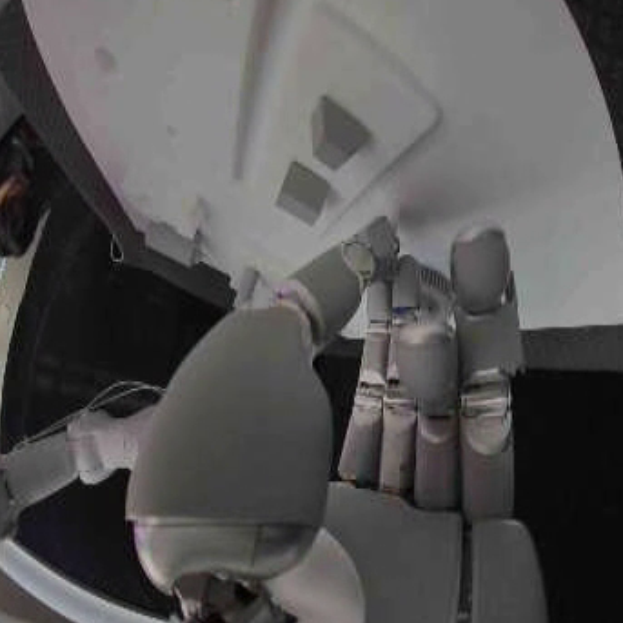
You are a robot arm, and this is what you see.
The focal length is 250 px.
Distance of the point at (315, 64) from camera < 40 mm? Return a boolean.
False
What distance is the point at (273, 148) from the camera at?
~111 mm.
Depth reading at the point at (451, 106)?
~65 mm.
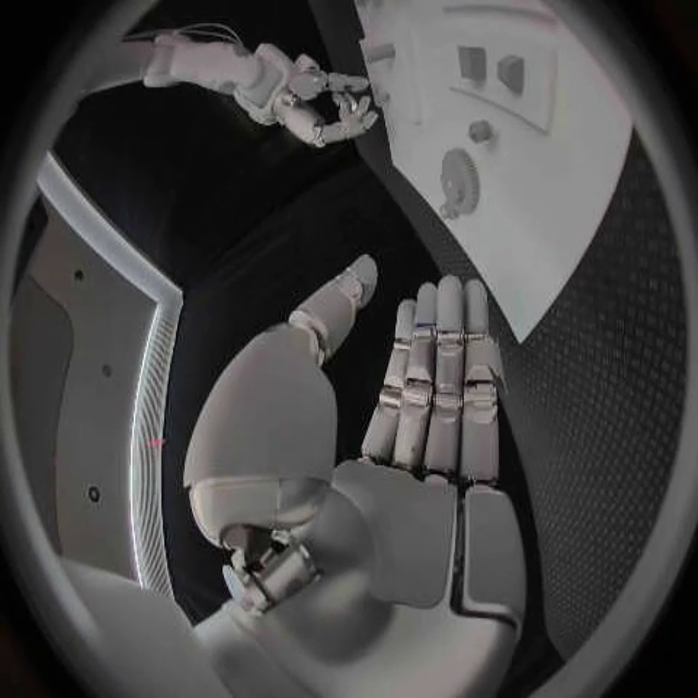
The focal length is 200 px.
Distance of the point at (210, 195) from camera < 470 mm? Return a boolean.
False
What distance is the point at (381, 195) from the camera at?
~917 mm.
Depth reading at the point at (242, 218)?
~1080 mm.
